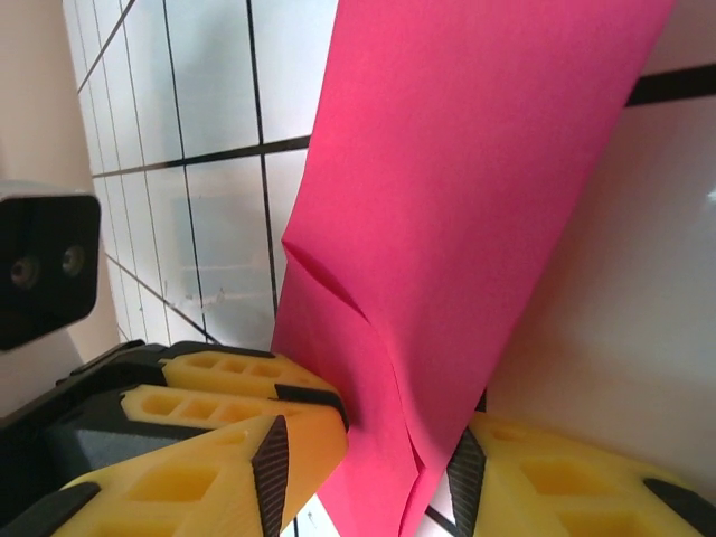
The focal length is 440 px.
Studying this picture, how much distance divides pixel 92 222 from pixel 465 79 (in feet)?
0.41

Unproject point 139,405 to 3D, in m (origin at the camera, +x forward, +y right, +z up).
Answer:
(0.122, -0.061, -0.037)

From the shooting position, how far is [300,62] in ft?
0.43

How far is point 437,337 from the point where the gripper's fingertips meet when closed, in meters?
0.03

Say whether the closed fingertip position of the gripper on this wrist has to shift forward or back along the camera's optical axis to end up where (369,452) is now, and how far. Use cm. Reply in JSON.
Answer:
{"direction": "forward", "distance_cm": 3.8}

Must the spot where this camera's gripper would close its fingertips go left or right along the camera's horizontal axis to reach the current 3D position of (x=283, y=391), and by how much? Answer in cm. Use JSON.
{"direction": "left", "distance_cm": 2.6}

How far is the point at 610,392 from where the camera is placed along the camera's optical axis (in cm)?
7.4

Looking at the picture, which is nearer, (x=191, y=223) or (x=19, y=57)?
(x=191, y=223)

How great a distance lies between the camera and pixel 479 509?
6.9cm

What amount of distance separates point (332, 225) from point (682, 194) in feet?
0.27

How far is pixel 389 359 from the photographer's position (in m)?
0.11

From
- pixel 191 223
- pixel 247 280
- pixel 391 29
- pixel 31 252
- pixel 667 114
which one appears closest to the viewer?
pixel 667 114

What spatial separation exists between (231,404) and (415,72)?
0.327 feet

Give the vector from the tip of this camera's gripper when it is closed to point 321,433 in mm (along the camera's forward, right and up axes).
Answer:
(31, -12, -11)

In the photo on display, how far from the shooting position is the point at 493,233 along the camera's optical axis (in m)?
0.08

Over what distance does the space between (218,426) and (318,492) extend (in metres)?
0.07

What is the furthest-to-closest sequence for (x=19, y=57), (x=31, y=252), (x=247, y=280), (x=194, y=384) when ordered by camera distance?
(x=19, y=57) → (x=247, y=280) → (x=194, y=384) → (x=31, y=252)

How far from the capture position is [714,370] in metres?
0.06

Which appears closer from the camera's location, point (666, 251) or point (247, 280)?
point (666, 251)

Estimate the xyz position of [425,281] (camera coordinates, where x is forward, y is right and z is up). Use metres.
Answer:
(0.097, 0.015, -0.002)

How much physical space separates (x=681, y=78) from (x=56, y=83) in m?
0.68

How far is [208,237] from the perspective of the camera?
0.23 metres

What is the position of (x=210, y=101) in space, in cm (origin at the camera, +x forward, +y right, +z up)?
(19.6, -6.5, 7.7)

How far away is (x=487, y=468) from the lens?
0.218ft

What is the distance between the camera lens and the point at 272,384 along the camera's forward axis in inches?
5.60

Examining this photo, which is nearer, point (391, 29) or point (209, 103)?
point (391, 29)

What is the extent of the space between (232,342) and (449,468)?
0.16 metres
